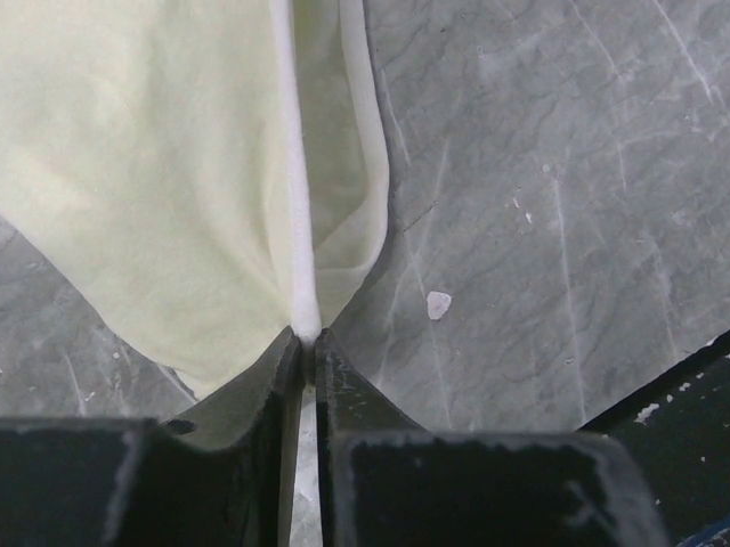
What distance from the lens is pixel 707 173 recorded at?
18.1 cm

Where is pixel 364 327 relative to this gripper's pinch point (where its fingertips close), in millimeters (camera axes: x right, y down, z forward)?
(17, 1, 26)

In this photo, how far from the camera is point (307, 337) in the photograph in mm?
144

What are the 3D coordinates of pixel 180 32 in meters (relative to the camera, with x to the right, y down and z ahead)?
(-0.055, -0.072, 0.143)

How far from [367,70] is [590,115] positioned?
77mm

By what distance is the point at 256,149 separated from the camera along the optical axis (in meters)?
0.15

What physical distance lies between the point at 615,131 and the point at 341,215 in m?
0.10

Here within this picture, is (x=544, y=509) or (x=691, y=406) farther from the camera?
(x=691, y=406)

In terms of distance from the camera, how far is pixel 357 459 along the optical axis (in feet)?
0.11

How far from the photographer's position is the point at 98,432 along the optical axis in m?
0.03

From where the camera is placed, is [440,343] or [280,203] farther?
[440,343]

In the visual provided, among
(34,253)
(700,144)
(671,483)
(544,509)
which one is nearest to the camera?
(544,509)

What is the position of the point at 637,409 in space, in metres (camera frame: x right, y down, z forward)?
(0.103, 0.052, 0.193)

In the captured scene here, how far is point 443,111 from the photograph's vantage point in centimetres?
16.5

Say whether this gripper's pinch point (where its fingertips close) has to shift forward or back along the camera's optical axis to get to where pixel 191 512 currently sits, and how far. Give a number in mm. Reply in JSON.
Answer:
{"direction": "back", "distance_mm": 104}

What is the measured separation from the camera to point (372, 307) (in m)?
0.17

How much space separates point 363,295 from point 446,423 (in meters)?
0.06

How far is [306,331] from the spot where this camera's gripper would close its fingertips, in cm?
0.3

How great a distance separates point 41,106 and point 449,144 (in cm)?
12.8

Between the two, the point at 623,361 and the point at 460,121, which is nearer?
the point at 460,121

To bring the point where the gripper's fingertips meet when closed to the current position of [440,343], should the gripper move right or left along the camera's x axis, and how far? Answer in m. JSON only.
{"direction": "right", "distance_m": 0.044}

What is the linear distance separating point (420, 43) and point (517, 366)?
0.12 m

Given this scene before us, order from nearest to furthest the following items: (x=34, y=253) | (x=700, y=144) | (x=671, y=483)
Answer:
1. (x=34, y=253)
2. (x=700, y=144)
3. (x=671, y=483)

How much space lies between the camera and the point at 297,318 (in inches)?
5.89

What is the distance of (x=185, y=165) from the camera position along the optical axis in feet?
0.49

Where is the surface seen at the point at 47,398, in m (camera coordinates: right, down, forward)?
(-0.111, 0.044, 0.163)

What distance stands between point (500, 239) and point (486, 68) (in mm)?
57
